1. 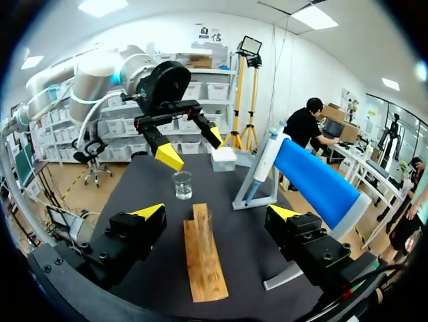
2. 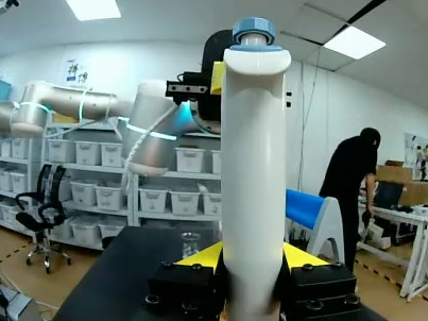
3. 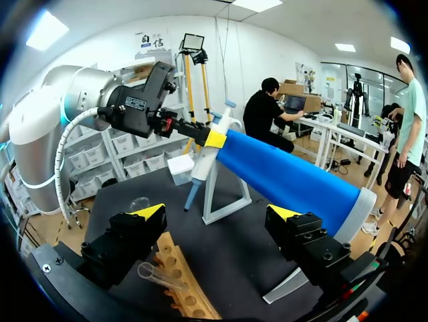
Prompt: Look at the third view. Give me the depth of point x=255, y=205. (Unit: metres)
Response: 0.42 m.

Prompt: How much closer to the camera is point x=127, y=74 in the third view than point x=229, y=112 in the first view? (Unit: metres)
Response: 0.76 m.

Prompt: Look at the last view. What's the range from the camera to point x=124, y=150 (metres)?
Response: 1.55 m.

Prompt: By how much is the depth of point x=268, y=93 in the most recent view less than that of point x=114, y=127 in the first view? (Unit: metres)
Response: 0.23 m.

